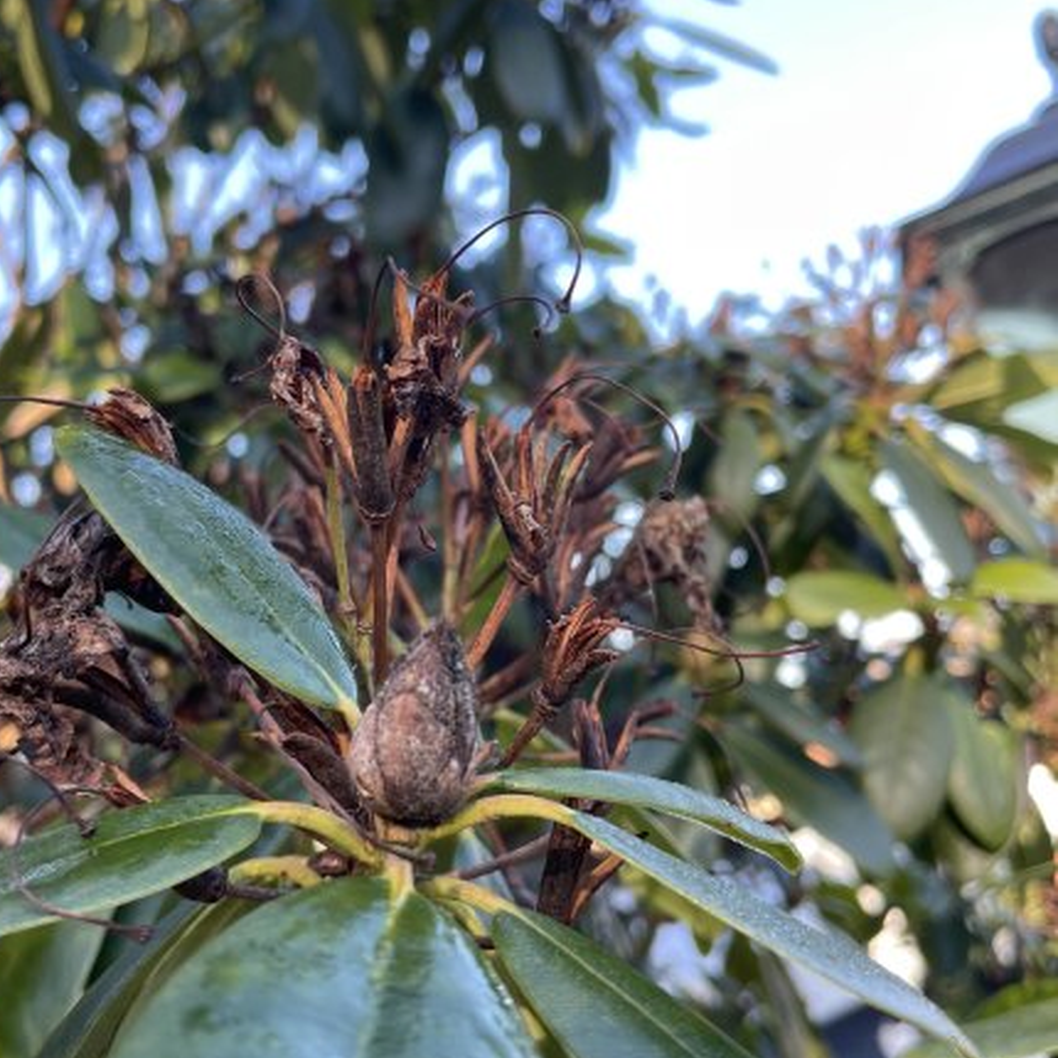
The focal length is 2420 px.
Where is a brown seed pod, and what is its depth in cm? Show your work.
Position in the image: (419, 734)
Edge pixels: (397, 823), (444, 623)
Size in pixels = sqrt((444 - 397)^2 + (823 - 623)^2) = 205 px
Real size ≈ 2.2 cm
Depth = focal length * real size / size in pixels = 2420 * 2.2 / 205 = 26.0 cm
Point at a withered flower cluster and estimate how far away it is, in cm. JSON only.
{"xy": [392, 569], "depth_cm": 29.0}
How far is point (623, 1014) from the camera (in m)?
0.249
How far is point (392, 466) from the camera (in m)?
0.283
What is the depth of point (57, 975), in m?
0.338
